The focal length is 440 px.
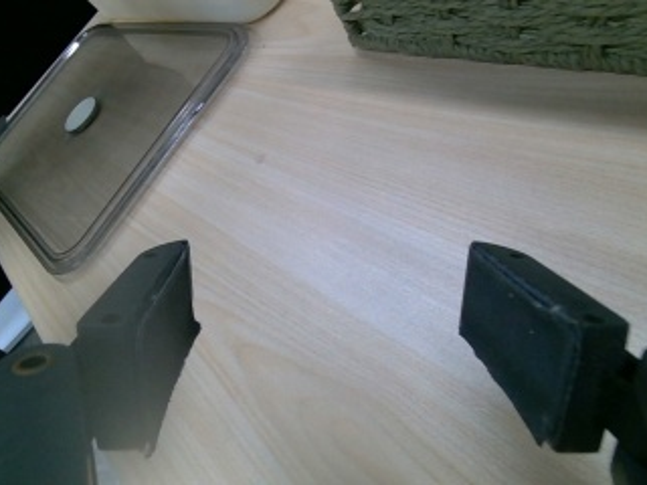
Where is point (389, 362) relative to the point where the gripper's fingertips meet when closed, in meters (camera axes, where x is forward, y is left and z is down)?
(0.035, -0.022, 0.034)

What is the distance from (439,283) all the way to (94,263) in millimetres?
199

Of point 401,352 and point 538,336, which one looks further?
point 401,352

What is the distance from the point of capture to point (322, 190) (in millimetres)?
197

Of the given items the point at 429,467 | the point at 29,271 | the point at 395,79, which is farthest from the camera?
the point at 29,271

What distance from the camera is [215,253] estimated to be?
209 mm

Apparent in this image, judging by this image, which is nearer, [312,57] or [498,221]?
[498,221]

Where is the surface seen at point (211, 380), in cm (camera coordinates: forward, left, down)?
(17.5, 4.6, 5.6)

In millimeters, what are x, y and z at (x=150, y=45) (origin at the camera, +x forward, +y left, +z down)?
(357, 146, -166)

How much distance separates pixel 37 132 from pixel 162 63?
162 millimetres

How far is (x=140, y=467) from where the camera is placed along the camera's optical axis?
0.170 m

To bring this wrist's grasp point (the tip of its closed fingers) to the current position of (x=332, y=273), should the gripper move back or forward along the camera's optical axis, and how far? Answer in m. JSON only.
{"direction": "forward", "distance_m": 0.061}

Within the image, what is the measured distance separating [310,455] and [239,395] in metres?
0.037

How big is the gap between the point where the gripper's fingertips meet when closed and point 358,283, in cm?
5.6

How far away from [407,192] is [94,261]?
187 millimetres

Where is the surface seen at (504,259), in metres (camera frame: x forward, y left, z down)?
(0.089, -0.035, 0.003)

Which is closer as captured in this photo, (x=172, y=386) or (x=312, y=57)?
(x=172, y=386)

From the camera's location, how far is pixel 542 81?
0.565 ft

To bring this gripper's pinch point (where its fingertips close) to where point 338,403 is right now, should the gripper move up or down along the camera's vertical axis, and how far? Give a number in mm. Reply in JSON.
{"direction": "down", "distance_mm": 48}

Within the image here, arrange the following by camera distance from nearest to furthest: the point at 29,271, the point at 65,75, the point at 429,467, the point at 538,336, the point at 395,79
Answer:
the point at 538,336, the point at 429,467, the point at 395,79, the point at 29,271, the point at 65,75

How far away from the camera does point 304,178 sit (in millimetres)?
205

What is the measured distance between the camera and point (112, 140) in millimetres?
309

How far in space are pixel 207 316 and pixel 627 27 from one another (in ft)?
0.604

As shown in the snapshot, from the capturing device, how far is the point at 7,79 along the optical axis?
1072 millimetres

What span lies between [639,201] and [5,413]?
163 mm

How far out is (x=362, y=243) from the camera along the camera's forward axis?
0.174m

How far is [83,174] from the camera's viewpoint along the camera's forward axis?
305mm
